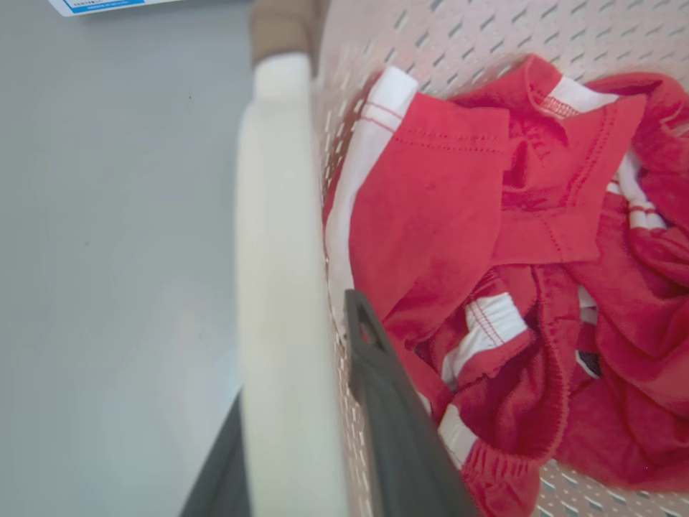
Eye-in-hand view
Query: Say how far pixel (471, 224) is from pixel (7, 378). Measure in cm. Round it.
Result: 22 cm
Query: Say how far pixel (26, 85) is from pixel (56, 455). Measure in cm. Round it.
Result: 19 cm
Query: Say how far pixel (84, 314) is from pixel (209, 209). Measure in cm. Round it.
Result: 8 cm
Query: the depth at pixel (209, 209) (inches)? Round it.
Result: 7 in
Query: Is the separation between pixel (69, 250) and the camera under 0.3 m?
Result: Yes
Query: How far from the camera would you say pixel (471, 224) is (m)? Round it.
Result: 0.13 m
